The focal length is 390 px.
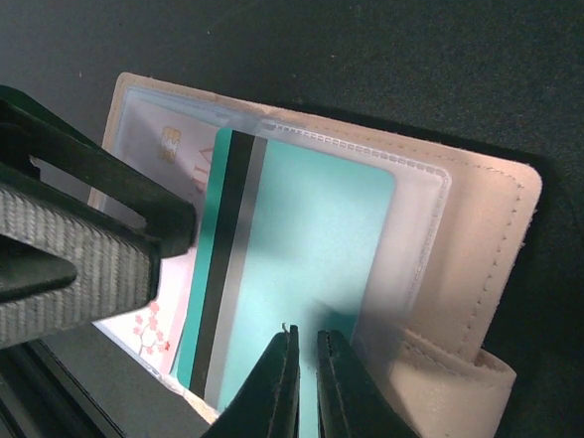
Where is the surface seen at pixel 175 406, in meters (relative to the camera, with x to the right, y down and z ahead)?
(-0.043, 0.070, 0.144)

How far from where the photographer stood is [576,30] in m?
0.078

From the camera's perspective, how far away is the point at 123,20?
6.72 inches

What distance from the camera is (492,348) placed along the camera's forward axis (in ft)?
0.279

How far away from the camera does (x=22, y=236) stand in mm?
76

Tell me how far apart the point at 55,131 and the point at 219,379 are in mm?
89

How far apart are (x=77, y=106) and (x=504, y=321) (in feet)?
0.659

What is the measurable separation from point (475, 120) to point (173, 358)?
0.377ft

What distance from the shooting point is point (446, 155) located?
0.086 metres

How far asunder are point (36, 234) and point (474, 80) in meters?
0.100

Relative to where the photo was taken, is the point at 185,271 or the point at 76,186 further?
the point at 76,186

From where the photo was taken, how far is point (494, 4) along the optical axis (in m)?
0.087

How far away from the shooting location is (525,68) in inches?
3.27

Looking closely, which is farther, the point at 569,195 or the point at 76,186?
the point at 76,186

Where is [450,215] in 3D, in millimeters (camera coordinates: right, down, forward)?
(34, -1, 83)

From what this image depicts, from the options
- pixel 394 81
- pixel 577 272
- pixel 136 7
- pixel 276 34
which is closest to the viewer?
pixel 577 272

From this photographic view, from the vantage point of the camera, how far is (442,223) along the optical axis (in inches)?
3.30

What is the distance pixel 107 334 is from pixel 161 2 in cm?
13.5

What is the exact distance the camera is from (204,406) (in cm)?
12.3

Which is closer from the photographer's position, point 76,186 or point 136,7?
point 136,7

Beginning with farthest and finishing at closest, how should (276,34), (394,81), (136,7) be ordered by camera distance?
(136,7)
(276,34)
(394,81)

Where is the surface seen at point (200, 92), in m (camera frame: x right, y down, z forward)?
(-0.031, -0.042, 0.130)

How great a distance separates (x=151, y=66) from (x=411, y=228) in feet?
0.419
